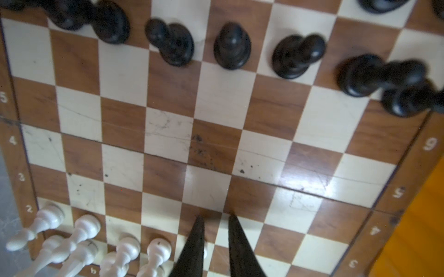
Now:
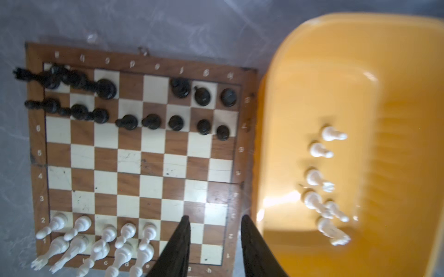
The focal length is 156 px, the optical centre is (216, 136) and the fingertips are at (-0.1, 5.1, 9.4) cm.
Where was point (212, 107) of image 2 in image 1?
[398, 23]
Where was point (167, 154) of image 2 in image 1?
[249, 131]
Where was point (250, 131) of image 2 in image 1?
out of view
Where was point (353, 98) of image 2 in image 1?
out of view
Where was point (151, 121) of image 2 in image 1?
[226, 47]
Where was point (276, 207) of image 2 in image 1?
out of view
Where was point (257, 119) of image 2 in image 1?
out of view
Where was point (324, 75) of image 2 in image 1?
out of view
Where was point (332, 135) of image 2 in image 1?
out of view
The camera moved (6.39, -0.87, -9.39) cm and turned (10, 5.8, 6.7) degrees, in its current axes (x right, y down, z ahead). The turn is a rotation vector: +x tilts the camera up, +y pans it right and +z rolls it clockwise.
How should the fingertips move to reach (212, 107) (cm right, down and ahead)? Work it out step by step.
Match in image 1: (398, 23)
Lens distortion: small
Corrected for the turn = (398, 23) rotated by (-10, -5.8, -6.7) degrees = (339, 53)
Parallax in x = 339 - 212 = 127 px
Pixels from centre = 339 - 216 = 123 px
Depth = (focal length * move right - pixels from centre * move ahead) / parallax = (156 * 6.39 - 123 * (-9.39)) / 127 = (996.84 - (-1154.97)) / 127 = 2151.81 / 127 = 16.9 cm
Right of the camera: about -0.5 cm
Down from the camera: about -2.9 cm
Offset = (right, down, depth) - fingertips = (-0.5, -2.9, 16.9) - (-0.1, 5.1, 9.4) = (-0.4, -8.0, 7.5) cm
If I closed now, would that point be between the fingertips? no
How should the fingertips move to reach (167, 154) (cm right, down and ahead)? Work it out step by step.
Match in image 1: (249, 131)
Lens distortion: small
Corrected for the turn = (249, 131) rotated by (-10, -5.8, -6.7) degrees = (234, 155)
Parallax in x = 234 - 167 = 67 px
Pixels from centre = 234 - 216 = 18 px
Depth = (focal length * move right - pixels from centre * move ahead) / parallax = (156 * 6.39 - 18 * (-9.39)) / 67 = (996.84 - (-169.02)) / 67 = 1165.86 / 67 = 17.4 cm
Right of the camera: about -5.6 cm
Down from the camera: about 1.9 cm
Offset = (right, down, depth) - fingertips = (-5.6, 1.9, 17.4) - (-0.1, 5.1, 9.4) = (-5.5, -3.2, 8.0) cm
If I closed now, would that point be between the fingertips? no
